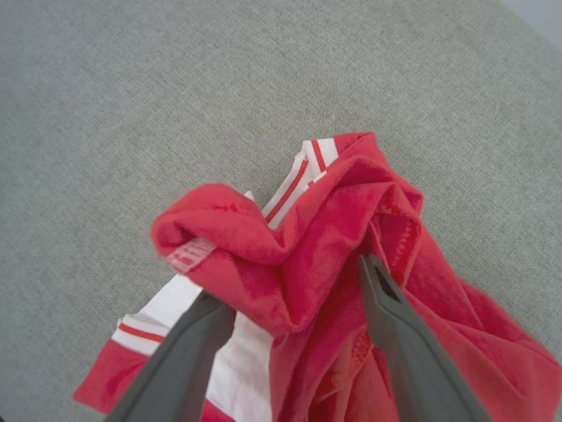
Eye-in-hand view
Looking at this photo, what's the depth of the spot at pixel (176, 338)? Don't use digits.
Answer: Sixty-nine millimetres.
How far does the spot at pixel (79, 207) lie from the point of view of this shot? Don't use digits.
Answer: One hundred seventy-five millimetres.
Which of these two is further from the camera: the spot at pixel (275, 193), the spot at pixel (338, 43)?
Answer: The spot at pixel (338, 43).
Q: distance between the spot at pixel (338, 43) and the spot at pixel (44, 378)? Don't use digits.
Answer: Two hundred eighty millimetres.
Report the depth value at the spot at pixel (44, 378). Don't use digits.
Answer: One hundred seventy-one millimetres.
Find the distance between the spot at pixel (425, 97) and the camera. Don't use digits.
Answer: One hundred eighty-six millimetres.
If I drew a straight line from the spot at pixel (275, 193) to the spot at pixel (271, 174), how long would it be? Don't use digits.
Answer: Twelve millimetres.
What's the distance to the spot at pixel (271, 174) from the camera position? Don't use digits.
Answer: One hundred seventy-one millimetres.
